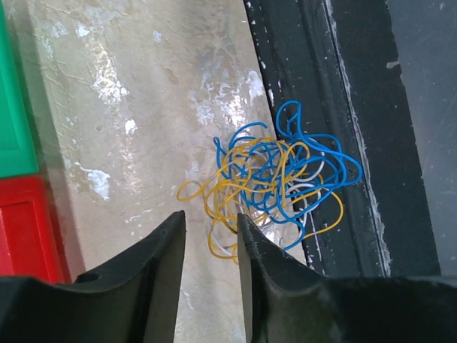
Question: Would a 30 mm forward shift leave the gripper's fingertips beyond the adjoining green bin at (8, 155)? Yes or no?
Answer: No.

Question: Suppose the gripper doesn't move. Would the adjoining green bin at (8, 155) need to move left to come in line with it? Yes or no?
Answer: No.

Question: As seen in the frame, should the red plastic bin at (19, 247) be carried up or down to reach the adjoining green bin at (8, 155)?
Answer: Up.

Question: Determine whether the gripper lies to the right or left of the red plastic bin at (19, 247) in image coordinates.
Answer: Right.

